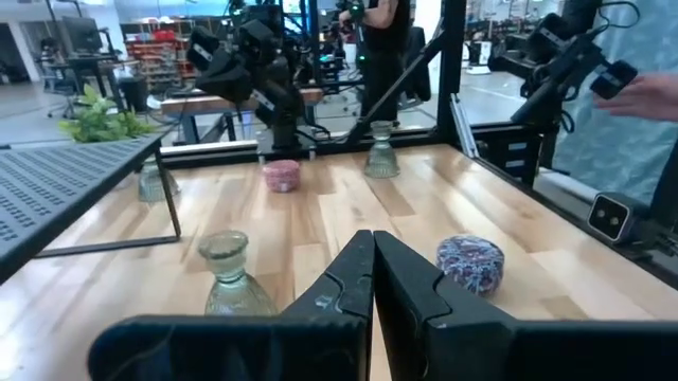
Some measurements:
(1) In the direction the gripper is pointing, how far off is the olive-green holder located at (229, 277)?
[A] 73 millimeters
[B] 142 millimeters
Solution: B
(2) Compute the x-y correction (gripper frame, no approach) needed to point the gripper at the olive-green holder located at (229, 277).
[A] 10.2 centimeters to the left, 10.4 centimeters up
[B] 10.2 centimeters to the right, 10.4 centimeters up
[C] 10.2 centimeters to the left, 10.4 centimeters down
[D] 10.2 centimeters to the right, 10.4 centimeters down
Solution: C
